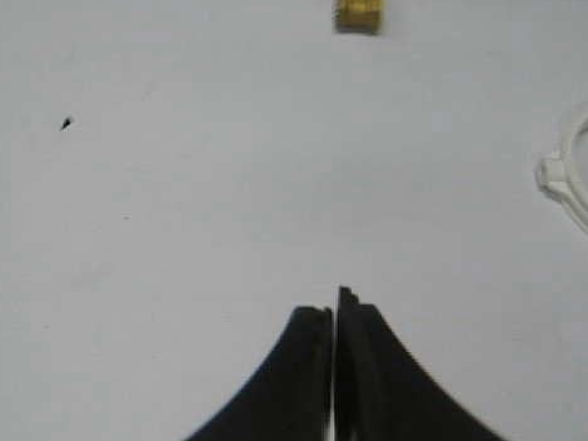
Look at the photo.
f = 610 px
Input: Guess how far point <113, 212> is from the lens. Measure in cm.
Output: About 37 centimetres.
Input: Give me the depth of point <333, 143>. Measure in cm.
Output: Its depth is about 40 centimetres.
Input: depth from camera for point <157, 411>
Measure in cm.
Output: Approximately 31 centimetres.
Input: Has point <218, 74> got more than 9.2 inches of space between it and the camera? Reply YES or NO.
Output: YES
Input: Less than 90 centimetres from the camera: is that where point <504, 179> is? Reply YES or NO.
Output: YES
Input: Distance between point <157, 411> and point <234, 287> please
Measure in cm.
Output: About 7 centimetres.
